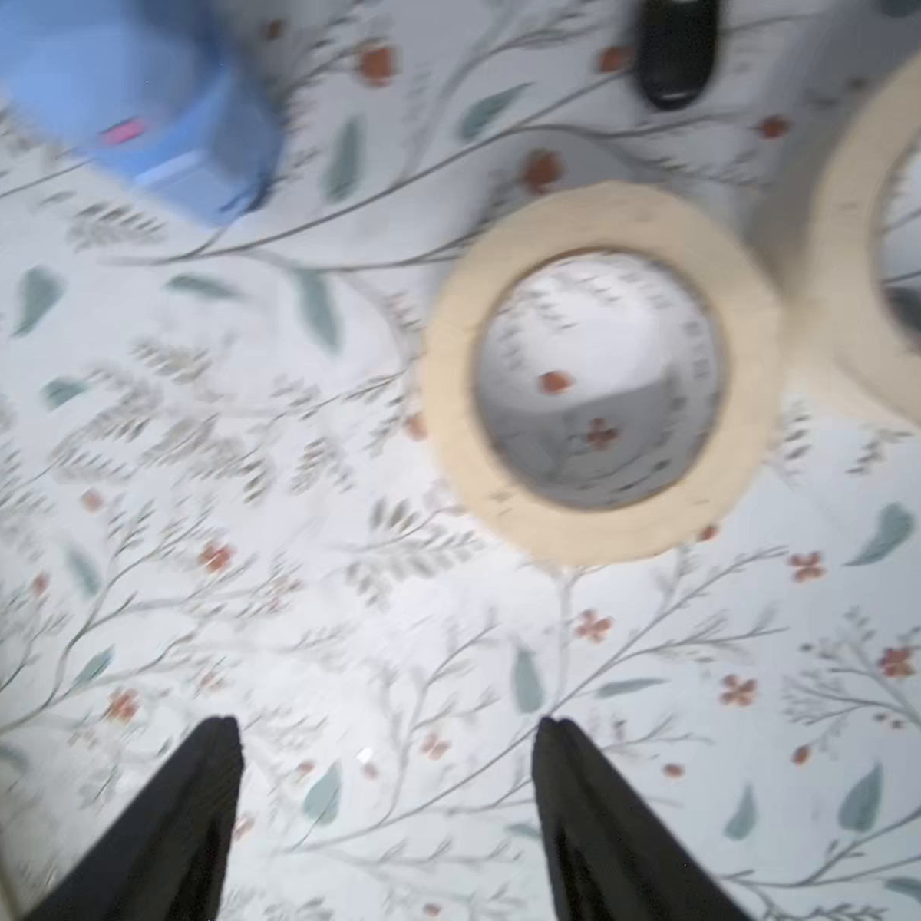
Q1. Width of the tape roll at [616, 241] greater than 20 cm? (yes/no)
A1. no

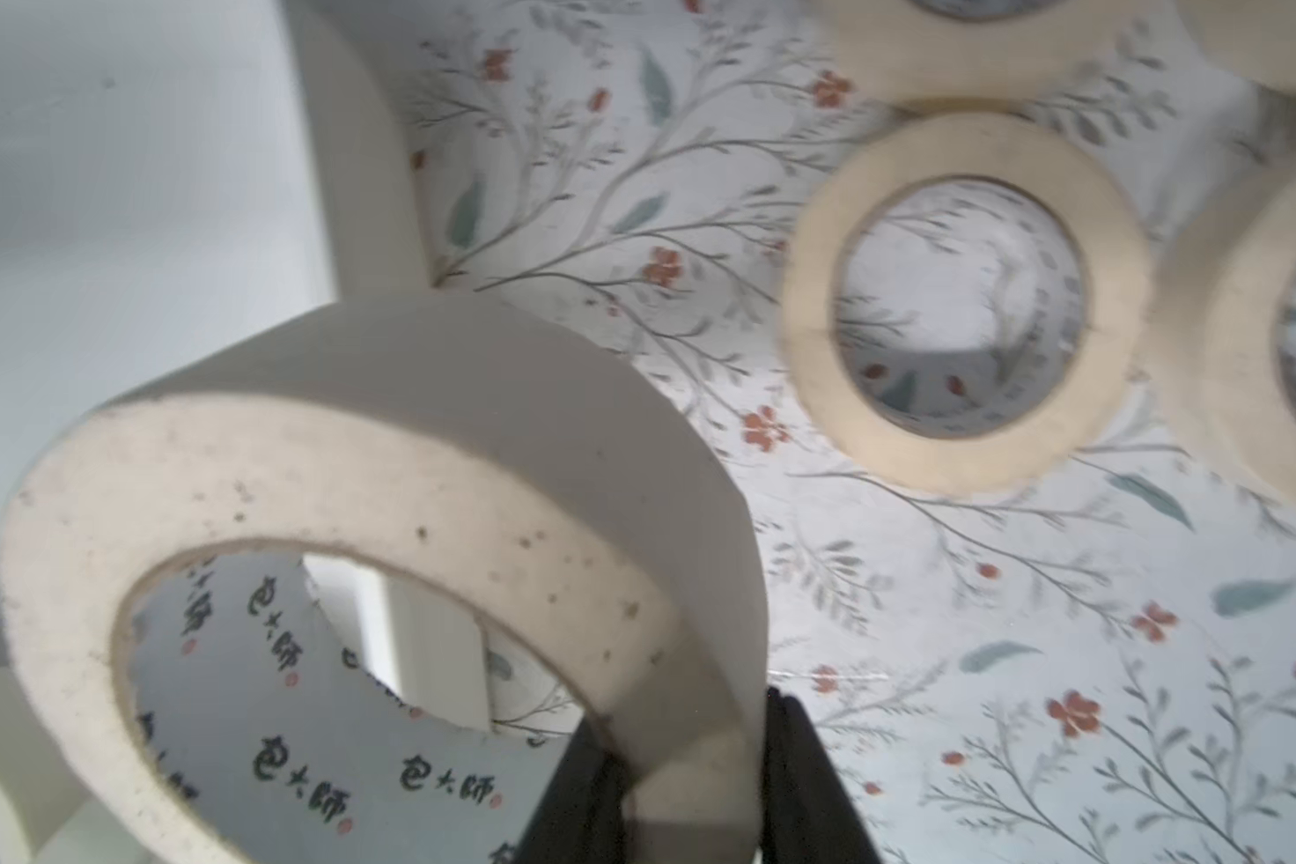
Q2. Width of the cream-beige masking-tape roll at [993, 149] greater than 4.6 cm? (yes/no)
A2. yes

